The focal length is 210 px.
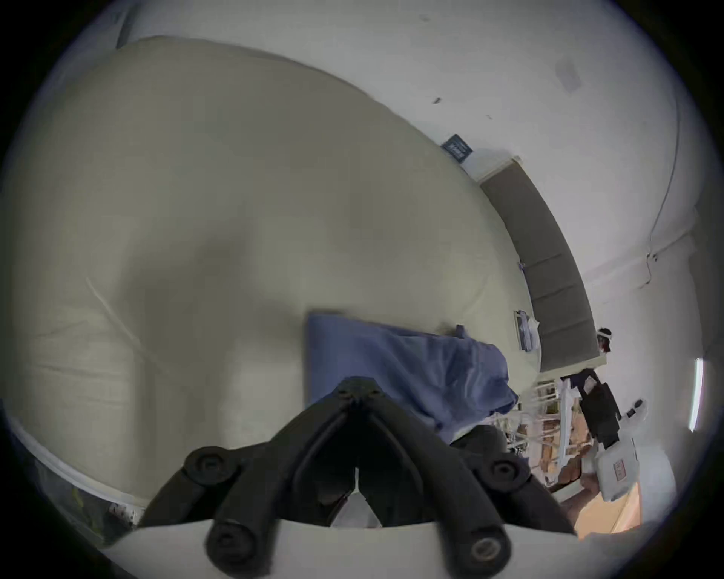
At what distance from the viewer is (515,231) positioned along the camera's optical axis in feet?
2.91

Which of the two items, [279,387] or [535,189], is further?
[535,189]

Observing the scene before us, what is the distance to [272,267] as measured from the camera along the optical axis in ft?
0.64

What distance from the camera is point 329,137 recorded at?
33.4 cm

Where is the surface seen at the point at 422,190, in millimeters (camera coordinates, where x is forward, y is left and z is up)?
(480, -150, 248)

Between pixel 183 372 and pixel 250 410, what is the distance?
2.39 inches

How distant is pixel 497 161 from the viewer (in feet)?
3.26

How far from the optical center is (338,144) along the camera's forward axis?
339mm

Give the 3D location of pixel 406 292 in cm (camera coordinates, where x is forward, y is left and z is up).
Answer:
(30.2, -6.3, -0.3)

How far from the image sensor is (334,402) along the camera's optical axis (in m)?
0.08

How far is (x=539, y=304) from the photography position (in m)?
0.74

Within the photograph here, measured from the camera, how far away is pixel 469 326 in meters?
0.39

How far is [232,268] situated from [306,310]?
0.08 meters

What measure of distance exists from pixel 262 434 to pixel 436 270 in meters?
0.36

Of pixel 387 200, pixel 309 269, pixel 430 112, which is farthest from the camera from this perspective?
pixel 430 112

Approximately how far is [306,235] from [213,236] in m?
0.10

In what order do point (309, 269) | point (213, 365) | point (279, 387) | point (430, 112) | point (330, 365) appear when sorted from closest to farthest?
point (213, 365)
point (279, 387)
point (330, 365)
point (309, 269)
point (430, 112)

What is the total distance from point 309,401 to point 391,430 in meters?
0.13

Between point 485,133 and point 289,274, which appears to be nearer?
point 289,274

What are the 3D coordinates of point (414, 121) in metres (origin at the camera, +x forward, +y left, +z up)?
(0.824, -0.256, 0.840)

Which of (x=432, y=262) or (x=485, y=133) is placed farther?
(x=485, y=133)

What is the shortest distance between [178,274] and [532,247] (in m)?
1.19

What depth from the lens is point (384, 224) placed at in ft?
1.07
